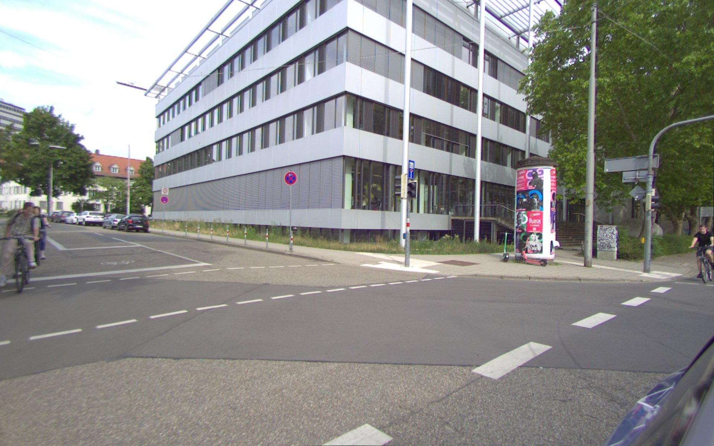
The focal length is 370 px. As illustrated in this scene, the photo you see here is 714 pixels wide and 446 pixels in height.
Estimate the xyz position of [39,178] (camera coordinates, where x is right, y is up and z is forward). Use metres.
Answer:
(-53.97, 6.65, 63.64)

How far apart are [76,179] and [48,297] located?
7393cm

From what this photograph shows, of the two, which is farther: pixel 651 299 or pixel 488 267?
pixel 488 267

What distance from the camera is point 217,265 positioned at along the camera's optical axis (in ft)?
36.2

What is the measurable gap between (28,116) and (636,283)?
3308 inches

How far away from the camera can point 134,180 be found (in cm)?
7835

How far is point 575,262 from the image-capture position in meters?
15.5

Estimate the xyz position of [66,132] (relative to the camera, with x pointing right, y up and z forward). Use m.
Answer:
(-49.31, 14.28, 63.65)

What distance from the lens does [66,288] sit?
24.7 ft

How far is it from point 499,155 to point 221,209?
2892 centimetres

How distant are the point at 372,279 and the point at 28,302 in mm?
6873

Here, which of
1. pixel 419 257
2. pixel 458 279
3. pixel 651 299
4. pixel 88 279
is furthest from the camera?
pixel 419 257

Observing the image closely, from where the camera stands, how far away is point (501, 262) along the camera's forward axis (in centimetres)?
1414

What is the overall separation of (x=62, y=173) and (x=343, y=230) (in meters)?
66.5

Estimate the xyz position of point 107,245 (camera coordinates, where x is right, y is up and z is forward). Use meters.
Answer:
(-11.14, -1.17, 16.78)

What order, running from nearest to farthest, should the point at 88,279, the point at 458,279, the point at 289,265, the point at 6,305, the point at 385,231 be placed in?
the point at 6,305 → the point at 88,279 → the point at 458,279 → the point at 289,265 → the point at 385,231

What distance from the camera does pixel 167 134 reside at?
52.5 meters

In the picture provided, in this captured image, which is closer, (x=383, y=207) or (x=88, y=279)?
(x=88, y=279)

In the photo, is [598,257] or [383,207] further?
[383,207]

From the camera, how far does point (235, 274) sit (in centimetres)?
956

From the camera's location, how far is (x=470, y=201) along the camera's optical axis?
3345 cm

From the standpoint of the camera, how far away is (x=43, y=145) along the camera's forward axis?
62.8m

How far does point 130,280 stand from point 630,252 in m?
20.5
